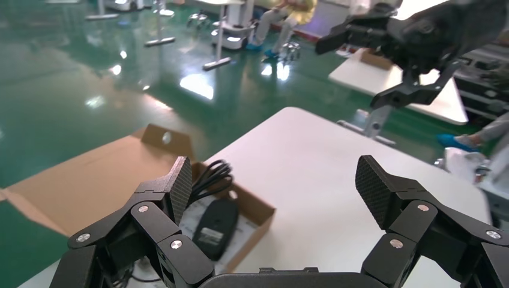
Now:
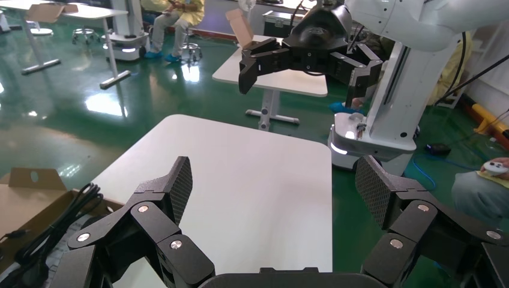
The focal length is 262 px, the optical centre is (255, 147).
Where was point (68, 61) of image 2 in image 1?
[180, 41]
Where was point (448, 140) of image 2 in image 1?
out of view
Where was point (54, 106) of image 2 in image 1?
[160, 78]
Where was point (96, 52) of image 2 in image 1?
[204, 37]
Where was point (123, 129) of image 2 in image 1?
[215, 112]
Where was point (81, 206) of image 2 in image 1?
[207, 186]
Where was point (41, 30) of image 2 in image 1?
[165, 12]
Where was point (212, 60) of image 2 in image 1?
[307, 62]
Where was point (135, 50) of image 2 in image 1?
[239, 40]
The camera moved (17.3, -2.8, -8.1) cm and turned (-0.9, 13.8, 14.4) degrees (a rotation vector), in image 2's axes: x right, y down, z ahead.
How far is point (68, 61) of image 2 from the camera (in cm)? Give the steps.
In image 1: (180, 41)
Lens distortion: small
Corrected for the turn = (180, 41) rotated by (0.9, -13.8, -14.4) degrees = (76, 56)
Parallax in x = 76 - 68 = 8 px, too small to triangulate
Depth ≈ 350.8 cm
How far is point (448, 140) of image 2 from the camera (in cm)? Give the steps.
In image 1: out of view, so can't triangulate
Depth ≈ 274.8 cm
